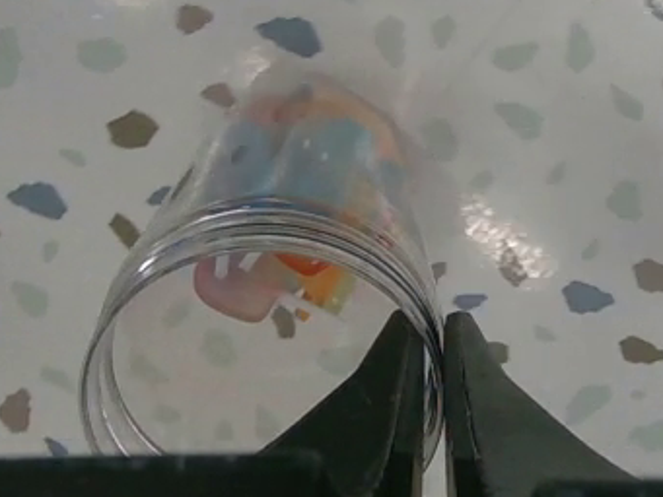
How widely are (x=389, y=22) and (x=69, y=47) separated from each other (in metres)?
0.099

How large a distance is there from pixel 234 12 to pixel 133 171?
0.063m

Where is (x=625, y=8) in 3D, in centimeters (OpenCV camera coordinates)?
(9.0, -7.4, 22.3)

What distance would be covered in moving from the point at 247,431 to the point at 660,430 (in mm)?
159

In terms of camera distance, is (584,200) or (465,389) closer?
(465,389)

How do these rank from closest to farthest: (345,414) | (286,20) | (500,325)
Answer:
(345,414)
(286,20)
(500,325)

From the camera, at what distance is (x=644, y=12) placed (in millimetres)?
223

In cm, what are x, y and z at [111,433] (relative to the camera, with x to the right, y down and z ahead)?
(-4.8, 4.1, 17.8)

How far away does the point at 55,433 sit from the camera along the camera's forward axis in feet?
1.018

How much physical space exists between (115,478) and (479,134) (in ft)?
0.725

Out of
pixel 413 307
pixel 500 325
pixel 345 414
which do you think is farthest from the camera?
pixel 500 325

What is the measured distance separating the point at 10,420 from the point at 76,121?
0.125 meters

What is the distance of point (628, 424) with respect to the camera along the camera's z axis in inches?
11.25

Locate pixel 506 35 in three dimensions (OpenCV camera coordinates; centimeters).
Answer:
(5.4, -6.6, 23.0)

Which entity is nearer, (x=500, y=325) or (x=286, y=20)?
(x=286, y=20)

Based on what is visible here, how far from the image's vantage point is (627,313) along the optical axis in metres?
0.266

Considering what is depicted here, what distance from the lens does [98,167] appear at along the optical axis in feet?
0.861

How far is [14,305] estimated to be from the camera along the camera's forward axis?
288mm

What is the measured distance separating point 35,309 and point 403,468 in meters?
0.236

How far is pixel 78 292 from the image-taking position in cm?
28.3

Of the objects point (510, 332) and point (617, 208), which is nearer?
point (617, 208)

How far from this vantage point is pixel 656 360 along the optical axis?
0.895ft

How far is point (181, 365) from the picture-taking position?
28.6 centimetres
